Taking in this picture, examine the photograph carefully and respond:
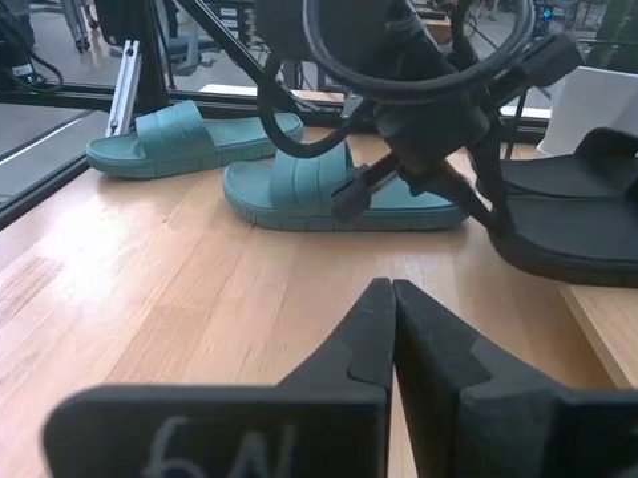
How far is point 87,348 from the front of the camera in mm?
306

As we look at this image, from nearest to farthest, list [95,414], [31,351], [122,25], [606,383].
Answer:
[95,414] < [606,383] < [31,351] < [122,25]

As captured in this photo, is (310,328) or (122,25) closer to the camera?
(310,328)

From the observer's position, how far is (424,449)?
0.078 meters

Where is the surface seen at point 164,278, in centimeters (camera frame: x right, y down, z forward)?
(-12.6, 3.2, 36.8)

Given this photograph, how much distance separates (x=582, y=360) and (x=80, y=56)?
159.57 inches

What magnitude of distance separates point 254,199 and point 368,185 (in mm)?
157

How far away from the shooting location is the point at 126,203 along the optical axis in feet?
1.530

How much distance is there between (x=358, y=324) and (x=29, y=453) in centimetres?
25.3

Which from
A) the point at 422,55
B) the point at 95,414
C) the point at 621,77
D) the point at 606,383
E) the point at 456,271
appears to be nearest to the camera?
the point at 95,414

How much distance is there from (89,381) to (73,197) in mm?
261

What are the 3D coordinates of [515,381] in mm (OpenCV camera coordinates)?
(28, 20, 59)

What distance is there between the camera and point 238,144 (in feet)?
1.739

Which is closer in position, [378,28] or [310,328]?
[378,28]

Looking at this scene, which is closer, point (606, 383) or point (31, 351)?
point (606, 383)

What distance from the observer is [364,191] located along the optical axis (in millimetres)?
302

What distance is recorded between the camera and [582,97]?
1.548ft

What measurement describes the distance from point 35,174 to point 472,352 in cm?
259.3

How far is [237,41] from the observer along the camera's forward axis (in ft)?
2.053

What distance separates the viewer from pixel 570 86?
0.479 m

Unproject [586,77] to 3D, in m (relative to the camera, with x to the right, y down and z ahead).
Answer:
(0.299, -0.180, 0.460)

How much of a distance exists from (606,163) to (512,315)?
17.9 centimetres

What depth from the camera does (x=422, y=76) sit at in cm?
24.8
